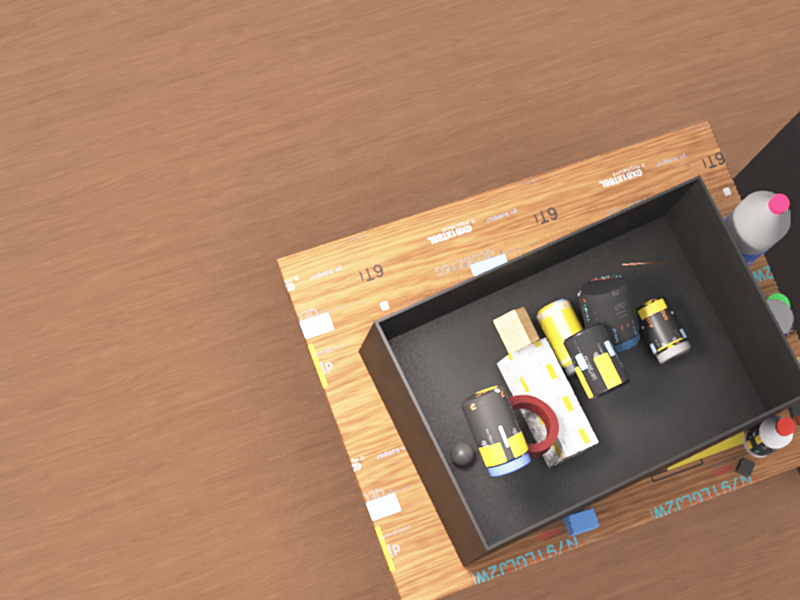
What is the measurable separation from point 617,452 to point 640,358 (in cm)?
17.0

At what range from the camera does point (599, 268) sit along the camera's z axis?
347.9cm

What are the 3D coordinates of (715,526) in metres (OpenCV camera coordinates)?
(0.684, 0.491, 4.373)

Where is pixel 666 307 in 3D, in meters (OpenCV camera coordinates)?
(0.451, 0.013, 3.414)

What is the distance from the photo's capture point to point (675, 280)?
3493mm

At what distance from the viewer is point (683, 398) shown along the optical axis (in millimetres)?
3443

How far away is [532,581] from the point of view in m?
4.290

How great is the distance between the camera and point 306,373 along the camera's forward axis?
4333mm

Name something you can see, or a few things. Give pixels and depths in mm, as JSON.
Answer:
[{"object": "cube", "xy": [745, 467], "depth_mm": 3407}, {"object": "block", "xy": [581, 522], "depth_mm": 3328}]

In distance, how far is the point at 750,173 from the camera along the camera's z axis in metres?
4.157

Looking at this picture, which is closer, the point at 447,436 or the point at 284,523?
the point at 447,436

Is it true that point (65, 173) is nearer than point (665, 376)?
No

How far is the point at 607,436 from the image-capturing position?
3.408 m

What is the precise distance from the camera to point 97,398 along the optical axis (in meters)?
4.259

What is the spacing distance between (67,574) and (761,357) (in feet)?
5.190

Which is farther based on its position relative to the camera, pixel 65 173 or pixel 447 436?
pixel 65 173

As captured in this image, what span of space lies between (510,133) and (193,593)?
1.242 meters

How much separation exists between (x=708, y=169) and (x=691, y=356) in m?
0.342
